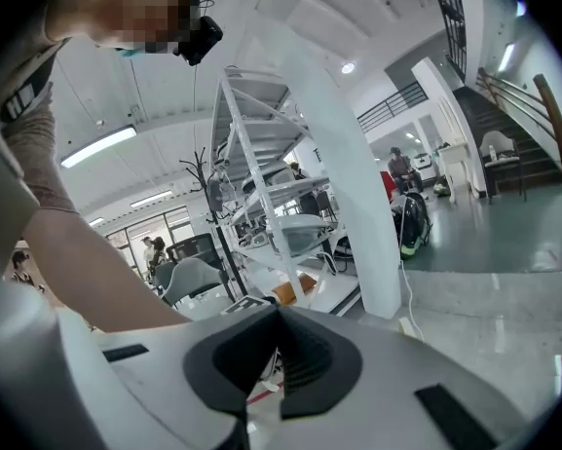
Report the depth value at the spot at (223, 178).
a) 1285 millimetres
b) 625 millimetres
a) 1285 millimetres
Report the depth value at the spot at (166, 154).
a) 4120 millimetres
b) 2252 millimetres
b) 2252 millimetres
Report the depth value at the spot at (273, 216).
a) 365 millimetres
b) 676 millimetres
b) 676 millimetres
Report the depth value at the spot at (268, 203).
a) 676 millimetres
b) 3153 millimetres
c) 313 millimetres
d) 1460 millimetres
a) 676 millimetres
